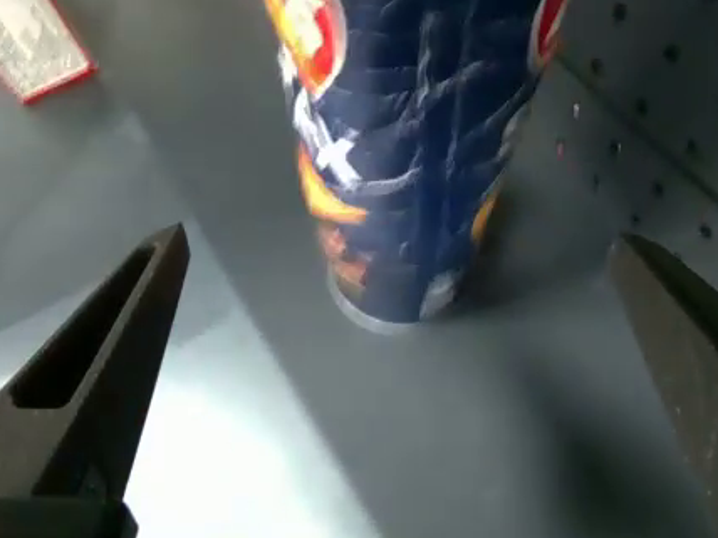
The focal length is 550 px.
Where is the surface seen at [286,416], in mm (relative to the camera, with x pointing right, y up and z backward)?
(-31, -65, -241)

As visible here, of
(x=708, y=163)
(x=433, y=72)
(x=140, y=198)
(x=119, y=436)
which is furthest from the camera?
(x=140, y=198)

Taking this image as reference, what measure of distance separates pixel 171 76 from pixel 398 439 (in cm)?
27.3

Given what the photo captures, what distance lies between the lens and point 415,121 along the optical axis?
127 mm

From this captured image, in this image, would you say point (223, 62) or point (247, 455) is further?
point (223, 62)

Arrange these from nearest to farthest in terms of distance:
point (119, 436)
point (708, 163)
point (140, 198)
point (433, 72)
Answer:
point (119, 436) → point (433, 72) → point (708, 163) → point (140, 198)

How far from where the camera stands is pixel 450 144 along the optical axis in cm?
13.7

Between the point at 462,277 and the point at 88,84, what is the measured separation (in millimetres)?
287

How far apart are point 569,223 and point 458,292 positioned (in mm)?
63

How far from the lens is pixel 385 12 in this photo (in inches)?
3.94

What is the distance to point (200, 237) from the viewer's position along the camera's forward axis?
0.965 ft

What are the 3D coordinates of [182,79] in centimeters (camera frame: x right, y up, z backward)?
(-11.4, 12.3, -35.4)

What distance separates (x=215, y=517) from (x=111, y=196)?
0.620 feet

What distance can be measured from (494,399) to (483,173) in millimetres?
116

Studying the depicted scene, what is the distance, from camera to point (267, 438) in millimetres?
238

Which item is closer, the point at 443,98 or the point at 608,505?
the point at 443,98

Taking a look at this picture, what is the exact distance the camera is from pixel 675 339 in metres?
0.095

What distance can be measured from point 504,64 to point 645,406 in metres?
0.170

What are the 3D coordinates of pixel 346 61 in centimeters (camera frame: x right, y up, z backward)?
(-0.2, 4.2, -11.0)

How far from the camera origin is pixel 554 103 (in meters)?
0.255

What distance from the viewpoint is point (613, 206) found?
25.3 cm

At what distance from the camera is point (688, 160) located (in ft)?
0.692

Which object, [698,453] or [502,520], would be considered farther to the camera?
[502,520]
